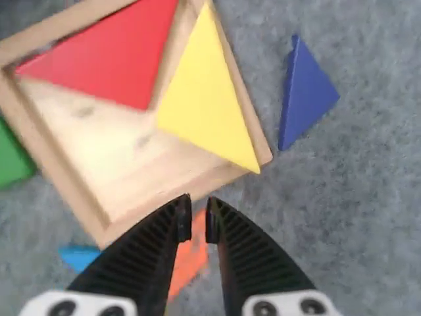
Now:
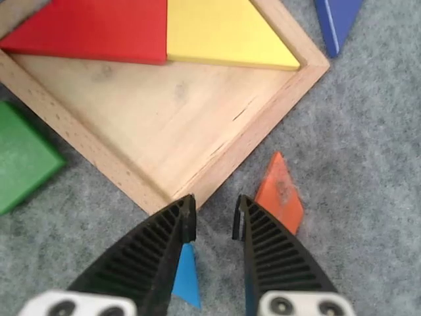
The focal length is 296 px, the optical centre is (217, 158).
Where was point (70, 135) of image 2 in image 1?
[40, 154]
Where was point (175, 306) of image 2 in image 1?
hidden
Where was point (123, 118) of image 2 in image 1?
[88, 149]
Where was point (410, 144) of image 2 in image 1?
[321, 230]
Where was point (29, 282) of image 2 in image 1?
out of view
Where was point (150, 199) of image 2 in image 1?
[90, 217]
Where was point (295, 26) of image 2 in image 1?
[253, 118]
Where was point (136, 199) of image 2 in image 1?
[79, 214]
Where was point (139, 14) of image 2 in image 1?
[122, 76]
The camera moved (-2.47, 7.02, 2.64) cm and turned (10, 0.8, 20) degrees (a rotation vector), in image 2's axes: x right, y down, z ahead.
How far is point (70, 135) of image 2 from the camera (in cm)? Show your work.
Match in image 1: (40, 154)
Lens distortion: small
Corrected for the turn = (40, 154) rotated by (-10, -0.8, -20) degrees = (48, 270)
Parallax in y = 270 - 135 = 135 px
Pixels from centre = 270 - 158 = 112 px
Depth = (focal length · move down - pixels from centre · move ahead) / parallax = (296 · 7.02 - 112 · 2.64) / 135 = (2077.92 - 295.68) / 135 = 1782.24 / 135 = 13.2 cm
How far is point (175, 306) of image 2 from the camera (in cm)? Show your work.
Match in image 1: hidden, so can't triangulate
Depth by eye ≈ 15.3 cm
